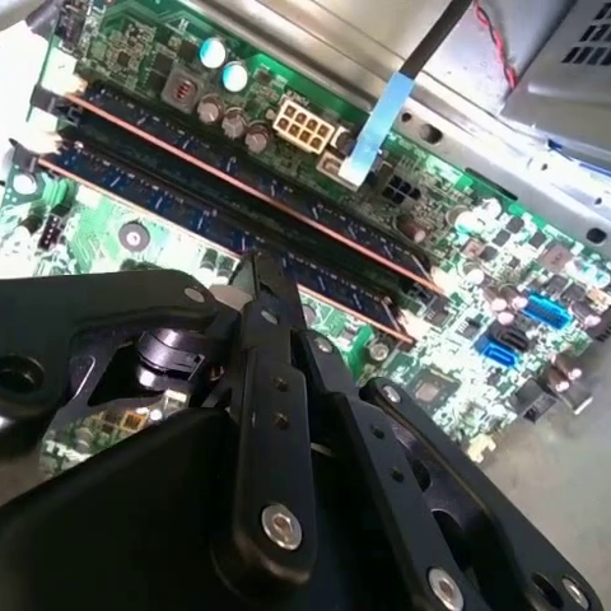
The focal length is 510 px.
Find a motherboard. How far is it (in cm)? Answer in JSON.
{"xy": [196, 153], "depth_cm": 15.6}
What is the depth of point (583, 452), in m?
0.20
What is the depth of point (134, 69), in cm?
16.6
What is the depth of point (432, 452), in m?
0.10
